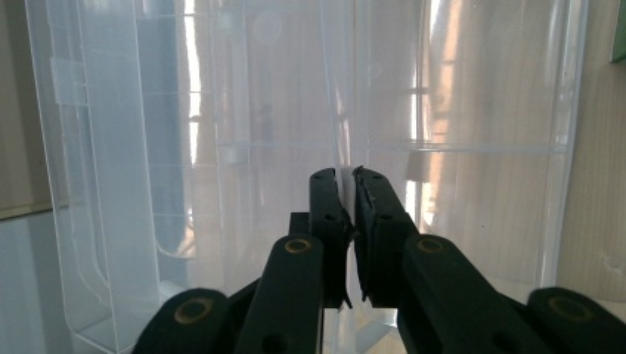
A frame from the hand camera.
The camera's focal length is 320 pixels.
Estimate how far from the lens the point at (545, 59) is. 22.3 centimeters
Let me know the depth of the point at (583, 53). 21.2 centimeters
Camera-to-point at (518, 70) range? 23.1 centimeters
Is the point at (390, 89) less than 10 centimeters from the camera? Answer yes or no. no
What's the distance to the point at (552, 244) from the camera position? 23.8 centimeters
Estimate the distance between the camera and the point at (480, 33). 23.9 centimeters
